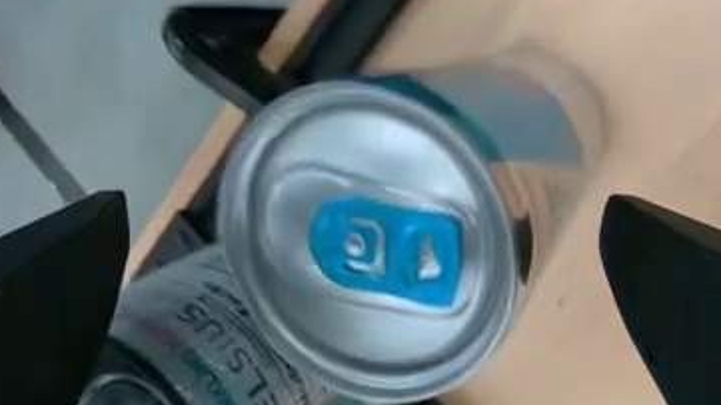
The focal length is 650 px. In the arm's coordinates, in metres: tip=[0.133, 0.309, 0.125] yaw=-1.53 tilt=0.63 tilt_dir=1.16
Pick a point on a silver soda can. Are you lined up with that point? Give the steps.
Silver soda can: pixel (374, 252)
Where the gripper would land if it went straight down: (355, 233)
Error right in the picture ≈ 0.007 m
Error up in the picture ≈ 0.000 m
Picture right, in the arm's axes = (cos(yaw), sin(yaw)) = (cos(-1.53), sin(-1.53)) = (0.041, -0.999)
Picture up, in the arm's axes = (-sin(yaw), cos(yaw)) = (0.999, 0.041)
Move = error right × picture right + error up × picture up = 0.007 × (0.041, -0.999) + 0.000 × (0.999, 0.041) = (0.000, -0.007) m
Target = tip + move = (0.133, 0.309) + (0.000, -0.007) = (0.133, 0.302) m
Length of the move = √(0.000² + (-0.007)²) = 0.007 m
Lined up (within 0.02 m)? 0.007 < 0.02, so yes
